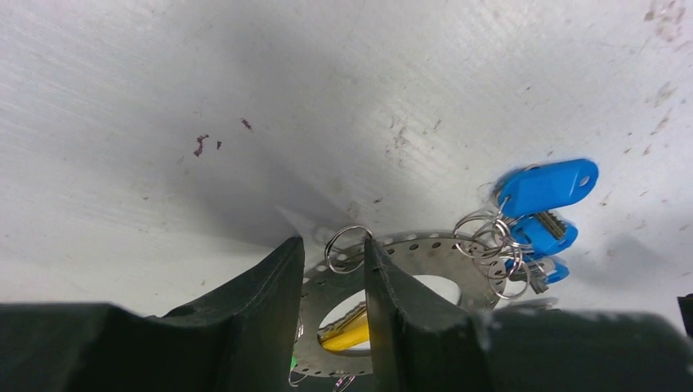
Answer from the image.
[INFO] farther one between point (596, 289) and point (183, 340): Point (596, 289)
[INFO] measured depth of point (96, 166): 0.107 meters
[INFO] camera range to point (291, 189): 0.129 meters
